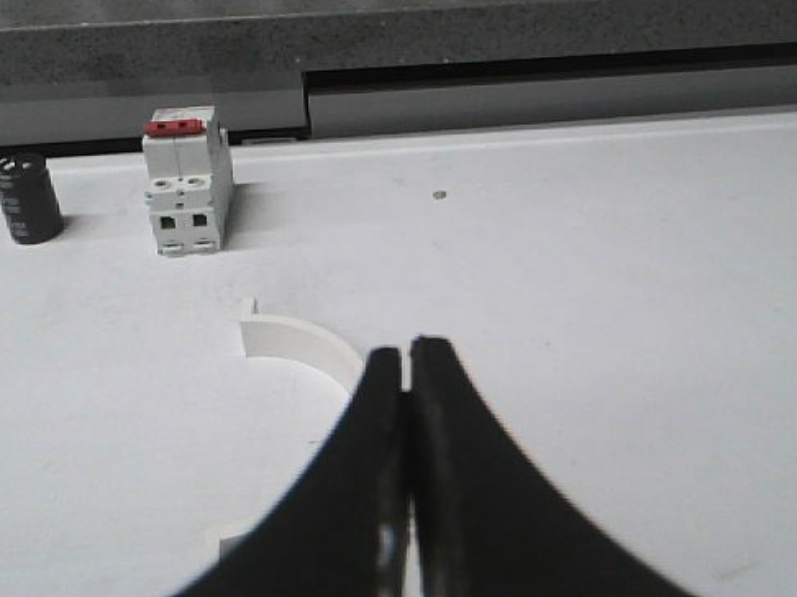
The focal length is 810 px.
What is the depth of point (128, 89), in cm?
55.7
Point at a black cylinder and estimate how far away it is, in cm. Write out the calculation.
Position in the image: (18, 177)
Opposite edges: (13, 156), (44, 241)
Span in the image = sqrt((44 - 13)^2 + (241 - 156)^2) = 90 px
Real span ≈ 5.2 cm
Distance = focal length * real span / span in the image = 810 * 5.2 / 90 = 46.8 cm
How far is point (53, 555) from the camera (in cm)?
29.5
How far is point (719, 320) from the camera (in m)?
0.39
